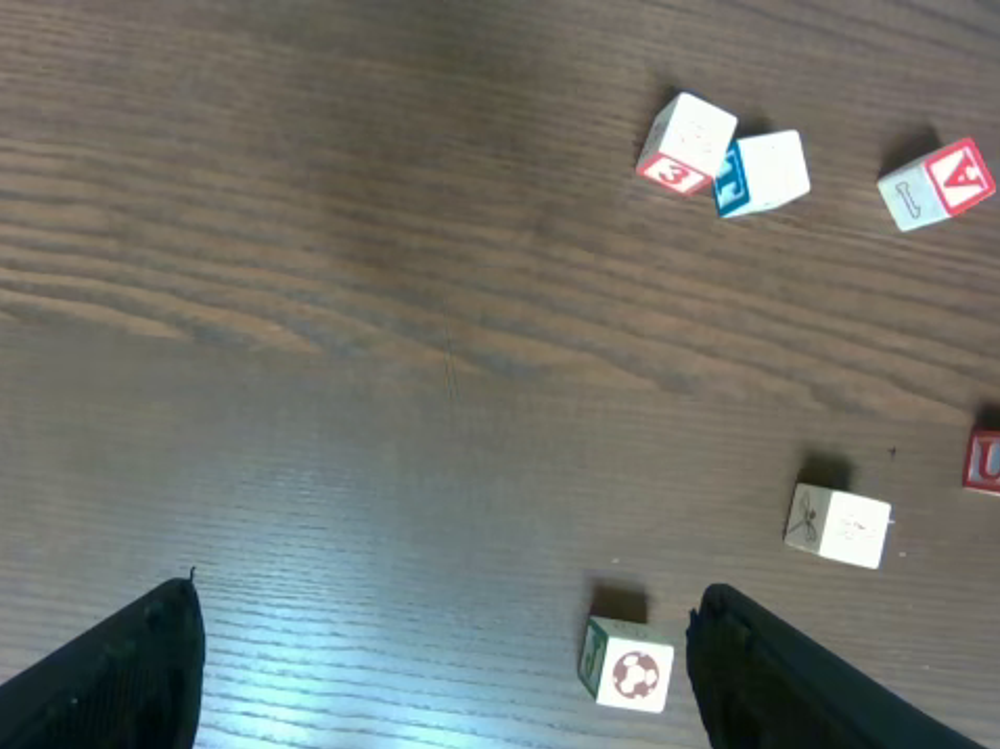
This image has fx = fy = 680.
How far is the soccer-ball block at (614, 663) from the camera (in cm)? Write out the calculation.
Physical span ≈ 3.8 cm
Opposite edges: (582, 658), (669, 672)
Span in the image = √((669 - 582)² + (672 - 658)²) = 88 px
Distance from the camera = focal length × physical span / span in the image = 680 × 3.8 / 88 = 29.4 cm
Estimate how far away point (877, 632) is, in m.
0.337
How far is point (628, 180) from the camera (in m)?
0.330
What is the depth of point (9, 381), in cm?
29.5
